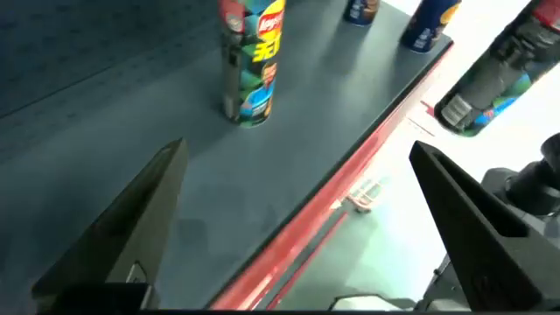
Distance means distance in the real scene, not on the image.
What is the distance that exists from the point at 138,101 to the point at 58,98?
9.6 centimetres

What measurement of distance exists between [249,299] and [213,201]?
11.4 centimetres

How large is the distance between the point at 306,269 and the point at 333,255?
146 mm

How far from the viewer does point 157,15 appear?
0.375 meters

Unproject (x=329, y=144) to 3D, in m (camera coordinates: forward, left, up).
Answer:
(0.394, -0.071, 0.025)

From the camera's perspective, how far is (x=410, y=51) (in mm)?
539

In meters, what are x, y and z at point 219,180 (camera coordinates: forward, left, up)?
(0.352, 0.071, -0.022)

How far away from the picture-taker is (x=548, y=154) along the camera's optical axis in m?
0.473

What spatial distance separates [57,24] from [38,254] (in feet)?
0.770

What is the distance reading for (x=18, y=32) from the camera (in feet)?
0.902

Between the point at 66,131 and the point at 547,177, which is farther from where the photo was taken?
the point at 547,177

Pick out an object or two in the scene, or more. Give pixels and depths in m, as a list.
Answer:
- green can (251, 65): 0.307 m

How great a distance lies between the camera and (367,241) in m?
1.352

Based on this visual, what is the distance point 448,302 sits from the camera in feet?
1.522

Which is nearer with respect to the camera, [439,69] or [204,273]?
[204,273]

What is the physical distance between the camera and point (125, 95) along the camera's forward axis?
40.7 cm

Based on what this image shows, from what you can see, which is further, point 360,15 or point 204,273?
point 360,15

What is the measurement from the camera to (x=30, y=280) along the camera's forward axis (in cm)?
27.6
